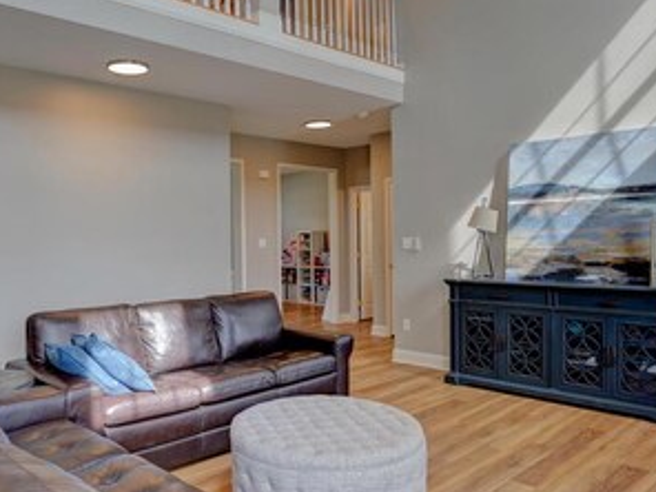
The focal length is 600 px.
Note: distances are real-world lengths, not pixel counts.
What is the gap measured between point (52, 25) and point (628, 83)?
4109mm

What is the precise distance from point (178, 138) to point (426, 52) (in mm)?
2490

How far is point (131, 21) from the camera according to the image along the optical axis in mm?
3574

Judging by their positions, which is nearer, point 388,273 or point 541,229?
point 541,229

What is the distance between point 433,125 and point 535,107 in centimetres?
93

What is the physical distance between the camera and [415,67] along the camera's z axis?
5.89m

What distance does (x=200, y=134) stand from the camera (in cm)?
543

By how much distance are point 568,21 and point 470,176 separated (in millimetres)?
1437

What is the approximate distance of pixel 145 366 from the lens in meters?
3.69

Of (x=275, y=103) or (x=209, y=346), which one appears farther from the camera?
(x=275, y=103)

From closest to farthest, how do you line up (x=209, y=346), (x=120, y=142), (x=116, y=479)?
(x=116, y=479), (x=209, y=346), (x=120, y=142)

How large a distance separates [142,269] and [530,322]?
3.17 m

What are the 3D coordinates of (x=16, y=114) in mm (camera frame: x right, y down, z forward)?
(-2328, -984, 4193)

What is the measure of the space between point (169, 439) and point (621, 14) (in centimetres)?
446

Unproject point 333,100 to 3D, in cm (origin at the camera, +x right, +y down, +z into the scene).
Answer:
(1, -137, 567)

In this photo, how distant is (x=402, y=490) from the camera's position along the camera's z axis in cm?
240

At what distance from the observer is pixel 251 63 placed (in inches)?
172

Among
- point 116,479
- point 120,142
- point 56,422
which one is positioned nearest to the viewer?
point 116,479

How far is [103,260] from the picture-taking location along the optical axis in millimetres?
4729

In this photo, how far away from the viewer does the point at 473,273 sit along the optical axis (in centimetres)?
547

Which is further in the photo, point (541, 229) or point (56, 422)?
point (541, 229)

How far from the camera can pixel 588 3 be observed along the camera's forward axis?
494 centimetres

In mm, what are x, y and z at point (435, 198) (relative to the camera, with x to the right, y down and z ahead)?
(966, -455, 5791)
